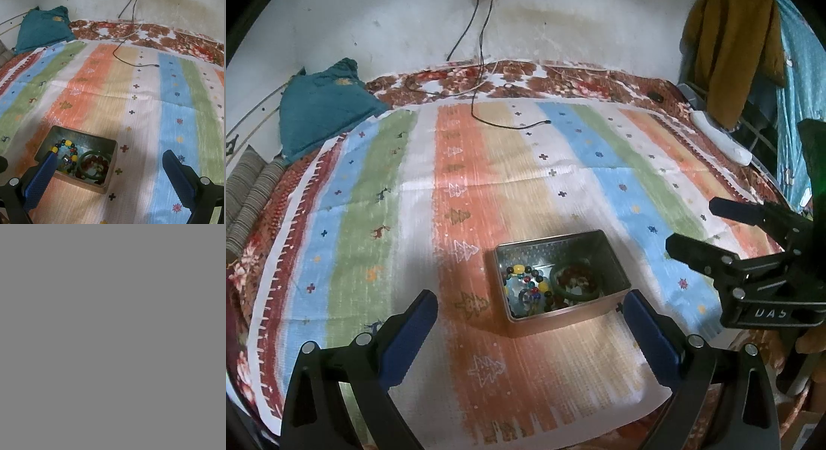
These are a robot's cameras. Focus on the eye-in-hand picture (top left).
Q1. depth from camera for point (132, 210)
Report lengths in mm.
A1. 210 millimeters, roughly.

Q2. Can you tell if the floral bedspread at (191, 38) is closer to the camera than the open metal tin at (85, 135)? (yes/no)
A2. No.

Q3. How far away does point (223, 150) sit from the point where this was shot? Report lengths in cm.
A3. About 28.9 centimeters.

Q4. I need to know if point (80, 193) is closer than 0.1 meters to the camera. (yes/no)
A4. No.

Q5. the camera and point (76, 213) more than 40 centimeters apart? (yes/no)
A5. No.

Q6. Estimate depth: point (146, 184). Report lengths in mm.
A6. I'd estimate 246 millimeters.

